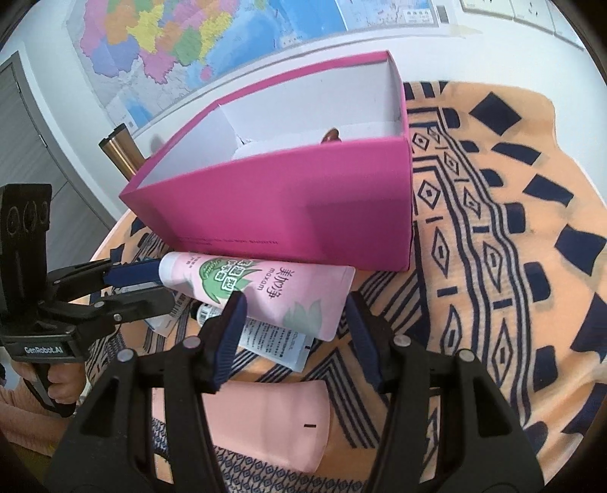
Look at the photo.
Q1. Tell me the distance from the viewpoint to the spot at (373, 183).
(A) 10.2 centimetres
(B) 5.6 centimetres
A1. A

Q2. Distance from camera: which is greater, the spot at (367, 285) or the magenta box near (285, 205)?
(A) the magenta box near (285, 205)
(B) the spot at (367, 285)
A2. B

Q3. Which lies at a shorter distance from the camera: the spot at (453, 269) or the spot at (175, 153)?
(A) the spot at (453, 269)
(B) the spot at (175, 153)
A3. A

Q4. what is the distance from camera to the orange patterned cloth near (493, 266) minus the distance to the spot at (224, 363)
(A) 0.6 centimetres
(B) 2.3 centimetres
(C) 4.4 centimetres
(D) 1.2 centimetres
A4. C

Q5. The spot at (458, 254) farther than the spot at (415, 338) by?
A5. 2.0 centimetres.

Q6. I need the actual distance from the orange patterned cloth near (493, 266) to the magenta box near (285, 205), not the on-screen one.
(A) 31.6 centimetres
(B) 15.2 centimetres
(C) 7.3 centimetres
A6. B

